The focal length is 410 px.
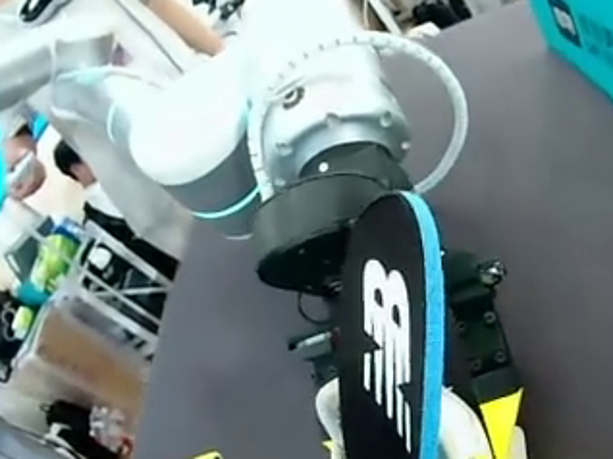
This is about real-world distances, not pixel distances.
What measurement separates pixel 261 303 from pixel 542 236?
0.296 m

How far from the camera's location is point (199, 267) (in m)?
0.608

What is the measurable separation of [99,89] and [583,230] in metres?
0.577

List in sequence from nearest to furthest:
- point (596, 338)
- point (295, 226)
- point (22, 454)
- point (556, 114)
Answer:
point (295, 226) < point (596, 338) < point (556, 114) < point (22, 454)

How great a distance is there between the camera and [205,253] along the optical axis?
622 millimetres

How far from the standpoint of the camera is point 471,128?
1.357 feet

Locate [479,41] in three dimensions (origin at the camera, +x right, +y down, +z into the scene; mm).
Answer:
(256, -309, 551)

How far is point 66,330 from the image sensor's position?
1.751 meters

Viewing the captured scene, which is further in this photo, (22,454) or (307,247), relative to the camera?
(22,454)

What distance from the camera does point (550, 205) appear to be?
28.3 cm

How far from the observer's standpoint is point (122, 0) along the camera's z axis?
770 millimetres

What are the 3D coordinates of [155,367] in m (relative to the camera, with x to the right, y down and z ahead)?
(-0.214, 0.181, 0.512)

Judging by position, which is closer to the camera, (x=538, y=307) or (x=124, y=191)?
(x=538, y=307)

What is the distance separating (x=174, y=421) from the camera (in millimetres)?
408

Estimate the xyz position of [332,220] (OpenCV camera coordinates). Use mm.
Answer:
(10, -4, 165)

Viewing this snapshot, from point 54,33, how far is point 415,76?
1.764 ft

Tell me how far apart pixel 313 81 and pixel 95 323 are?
207.4cm

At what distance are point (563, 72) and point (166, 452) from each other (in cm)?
62.8

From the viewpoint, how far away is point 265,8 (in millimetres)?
293

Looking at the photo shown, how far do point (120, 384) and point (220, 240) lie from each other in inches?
68.52

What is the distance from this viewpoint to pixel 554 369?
0.666ft

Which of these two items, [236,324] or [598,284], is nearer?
[598,284]

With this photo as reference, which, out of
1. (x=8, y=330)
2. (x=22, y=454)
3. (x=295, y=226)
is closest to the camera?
(x=295, y=226)
